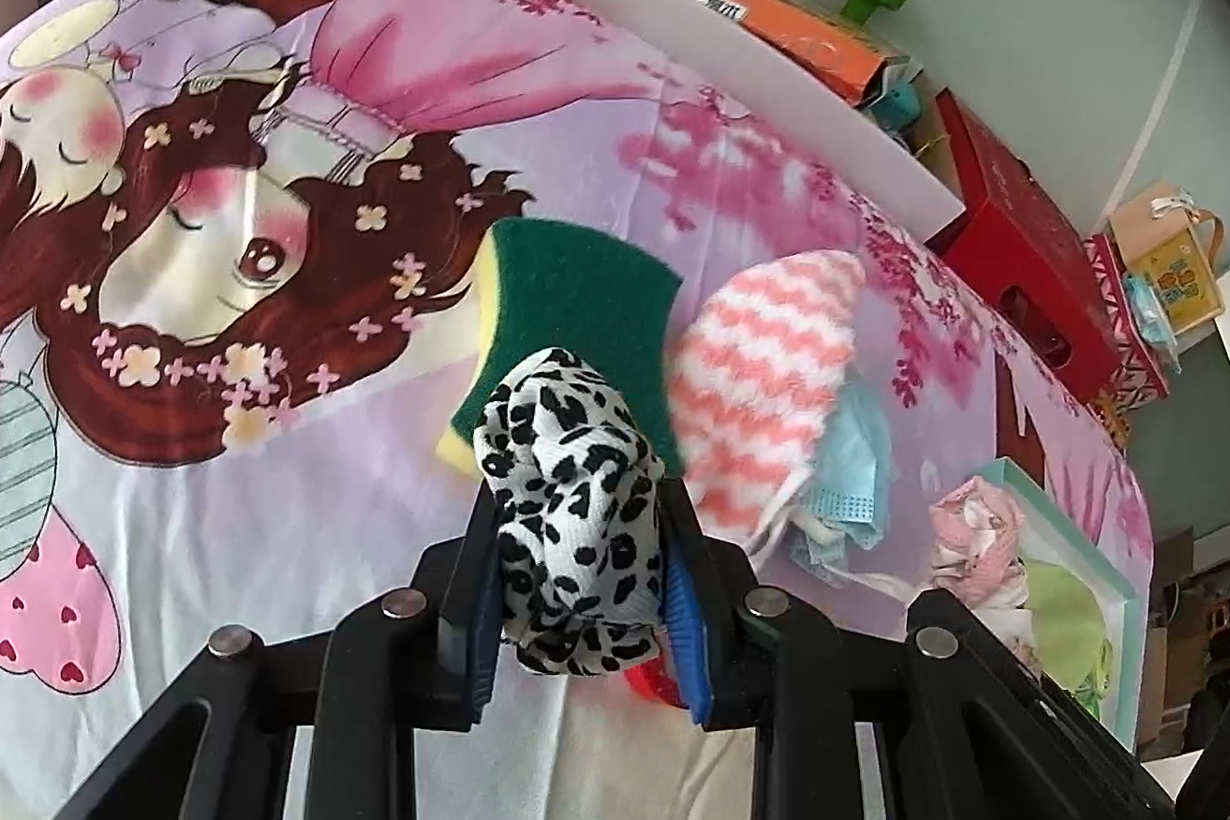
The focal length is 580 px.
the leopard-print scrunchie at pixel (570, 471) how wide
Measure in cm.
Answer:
Approx. 2.8 cm.
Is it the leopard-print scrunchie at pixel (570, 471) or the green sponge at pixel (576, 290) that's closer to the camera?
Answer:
The leopard-print scrunchie.
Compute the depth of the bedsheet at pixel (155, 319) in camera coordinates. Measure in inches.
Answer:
Approx. 6.5 in.
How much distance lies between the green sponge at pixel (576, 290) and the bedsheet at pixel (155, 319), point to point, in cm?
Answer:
Approx. 15.4 cm.
